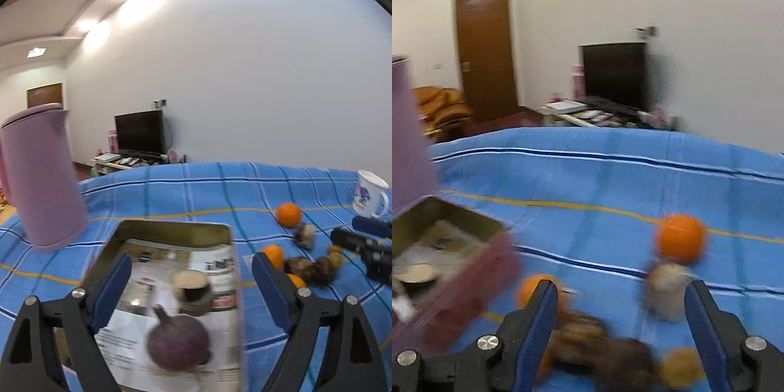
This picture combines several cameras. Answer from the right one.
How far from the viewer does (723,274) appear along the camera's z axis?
221 mm

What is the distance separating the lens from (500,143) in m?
0.426

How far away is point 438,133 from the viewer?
2.908 m

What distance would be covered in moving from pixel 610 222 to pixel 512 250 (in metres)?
0.109

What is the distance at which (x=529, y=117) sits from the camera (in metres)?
4.034

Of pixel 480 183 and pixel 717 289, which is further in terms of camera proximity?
pixel 480 183

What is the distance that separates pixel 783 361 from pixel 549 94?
3.503m

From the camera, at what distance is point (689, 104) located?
5.001 feet

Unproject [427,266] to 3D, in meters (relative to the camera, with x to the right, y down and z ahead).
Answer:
(-0.138, 0.057, 0.212)

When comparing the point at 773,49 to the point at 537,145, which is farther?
the point at 773,49

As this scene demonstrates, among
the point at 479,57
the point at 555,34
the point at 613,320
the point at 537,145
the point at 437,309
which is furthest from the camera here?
the point at 479,57

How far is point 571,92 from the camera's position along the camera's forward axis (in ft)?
8.952

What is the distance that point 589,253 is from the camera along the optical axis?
264 millimetres

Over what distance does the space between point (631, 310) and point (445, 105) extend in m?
3.831

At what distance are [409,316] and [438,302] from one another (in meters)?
0.025

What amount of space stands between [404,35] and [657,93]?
373.3cm

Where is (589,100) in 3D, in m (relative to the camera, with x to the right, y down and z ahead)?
(0.006, -0.763, 2.233)

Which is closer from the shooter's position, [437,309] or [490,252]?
[437,309]

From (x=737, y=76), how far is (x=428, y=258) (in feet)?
4.722

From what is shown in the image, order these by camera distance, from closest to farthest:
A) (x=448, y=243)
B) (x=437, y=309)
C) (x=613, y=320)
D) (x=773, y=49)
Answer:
(x=437, y=309), (x=613, y=320), (x=448, y=243), (x=773, y=49)

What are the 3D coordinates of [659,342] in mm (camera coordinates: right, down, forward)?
(47, 100, 173)

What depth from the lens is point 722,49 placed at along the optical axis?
120.5 cm

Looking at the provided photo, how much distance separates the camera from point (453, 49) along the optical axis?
3.494 m
